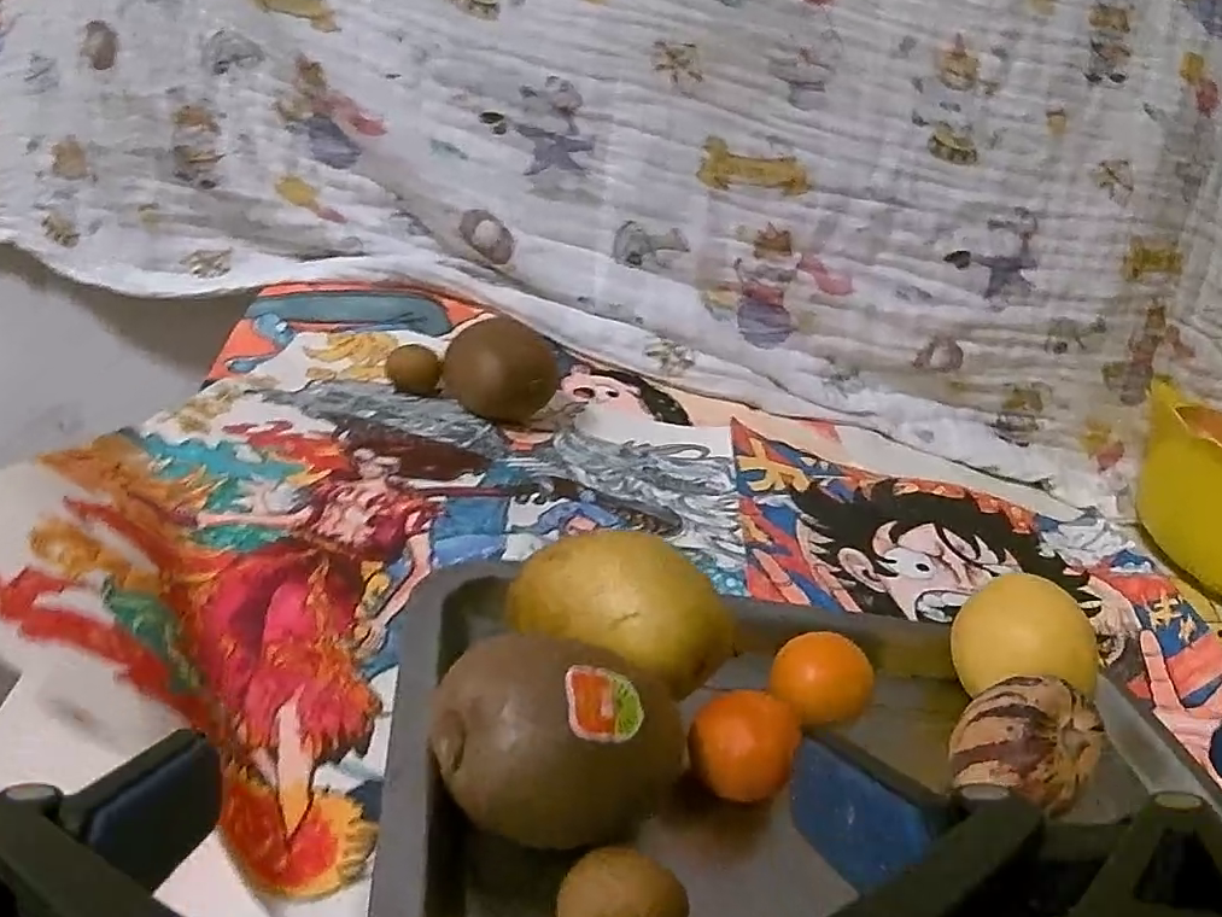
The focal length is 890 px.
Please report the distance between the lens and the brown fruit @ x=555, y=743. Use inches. roughly 7.7 inches
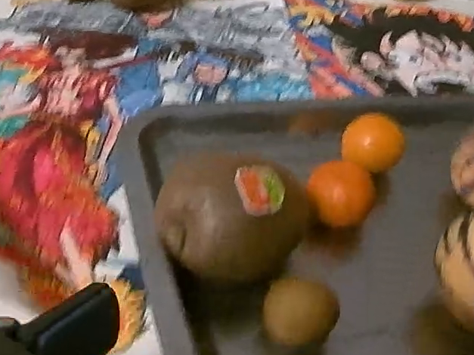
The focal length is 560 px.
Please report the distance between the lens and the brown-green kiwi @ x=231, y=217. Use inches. roughly 8.2 inches
